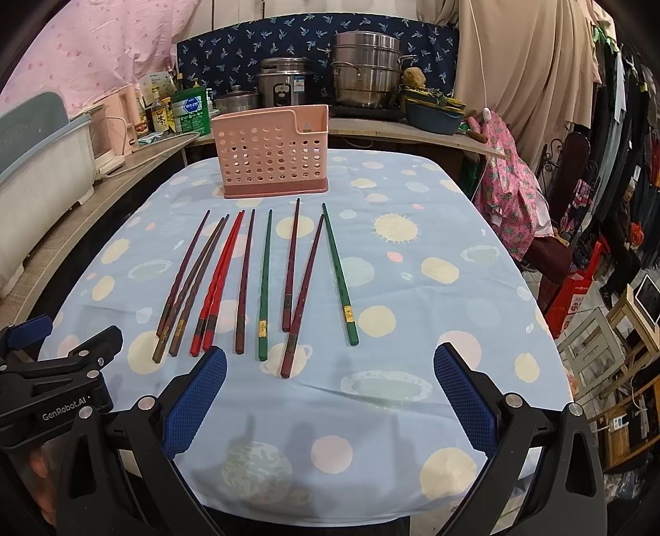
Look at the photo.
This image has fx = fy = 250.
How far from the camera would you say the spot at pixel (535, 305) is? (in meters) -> 0.241 m from the camera.
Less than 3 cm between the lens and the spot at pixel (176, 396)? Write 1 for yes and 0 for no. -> 0
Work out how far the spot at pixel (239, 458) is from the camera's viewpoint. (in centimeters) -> Maybe 14.3 cm.
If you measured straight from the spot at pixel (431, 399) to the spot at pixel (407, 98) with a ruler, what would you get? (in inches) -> Roughly 37.7 in.
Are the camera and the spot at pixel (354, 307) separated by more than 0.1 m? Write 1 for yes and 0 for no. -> 1
